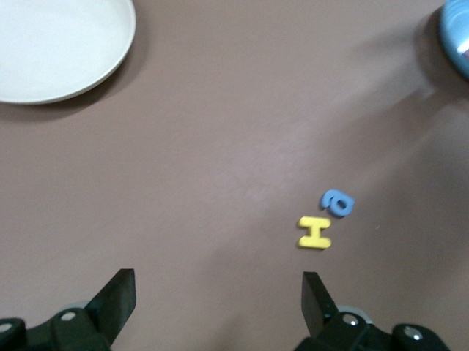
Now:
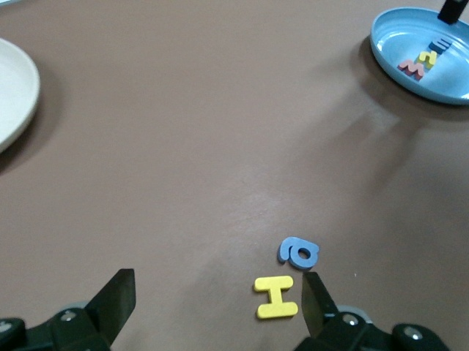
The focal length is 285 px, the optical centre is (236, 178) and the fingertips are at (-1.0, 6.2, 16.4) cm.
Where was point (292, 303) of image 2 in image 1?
[327, 239]
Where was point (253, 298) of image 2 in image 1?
[296, 232]
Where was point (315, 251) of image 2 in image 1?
[351, 203]
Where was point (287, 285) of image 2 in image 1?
[325, 226]
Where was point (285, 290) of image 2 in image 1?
[322, 229]
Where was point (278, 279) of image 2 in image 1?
[318, 220]
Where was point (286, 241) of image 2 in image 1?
[328, 193]
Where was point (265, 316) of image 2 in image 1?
[304, 246]
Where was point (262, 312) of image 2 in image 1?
[302, 242]
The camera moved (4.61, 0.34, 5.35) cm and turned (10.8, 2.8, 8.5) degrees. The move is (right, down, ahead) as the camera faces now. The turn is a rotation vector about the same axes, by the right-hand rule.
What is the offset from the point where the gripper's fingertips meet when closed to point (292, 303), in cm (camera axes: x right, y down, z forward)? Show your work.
Match in image 1: (327, 239)
Lens distortion: small
Without the rotation = (327, 239) rotated by (-10.8, -2.8, -8.5) degrees = (329, 283)
Disparity in x = 329 − 292 = 37 px
Pixels from centre = 329 − 236 = 93 px
Depth = (focal length × move right − pixels from centre × move ahead) ÷ disparity = (285 × 4.61 − 93 × 5.35) ÷ 37 = (1313.85 − 497.55) ÷ 37 = 816.3 ÷ 37 = 22.1 cm
Right of the camera = (x − centre x) × depth ÷ focal length = (292 − 236) × 22.1 ÷ 285 = 4.3 cm
Down from the camera = (y − centre y) × depth ÷ focal length = (303 − 178) × 22.1 ÷ 285 = 9.7 cm
Offset = (right, down, depth) − fingertips = (4.3, 9.7, 22.1) − (-1.0, 6.2, 16.4) = (5.3, 3.5, 5.7) cm
Is that point where the fingertips would close? no
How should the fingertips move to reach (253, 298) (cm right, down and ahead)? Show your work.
Match in image 1: (296, 232)
Lens distortion: small
Without the rotation = (296, 232) rotated by (-10.8, -2.8, -8.5) degrees = (296, 280)
Disparity in x = 296 − 253 = 43 px
Pixels from centre = 296 − 236 = 60 px
Depth = (focal length × move right − pixels from centre × move ahead) ÷ disparity = (285 × 4.61 − 60 × 5.35) ÷ 43 = (1313.85 − 321) ÷ 43 = 992.85 ÷ 43 = 23.1 cm
Right of the camera = (x − centre x) × depth ÷ focal length = (253 − 236) × 23.1 ÷ 285 = 1.4 cm
Down from the camera = (y − centre y) × depth ÷ focal length = (298 − 178) × 23.1 ÷ 285 = 9.7 cm
Offset = (right, down, depth) − fingertips = (1.4, 9.7, 23.1) − (-1.0, 6.2, 16.4) = (2.4, 3.5, 6.7) cm
Is that point where the fingertips would close? no
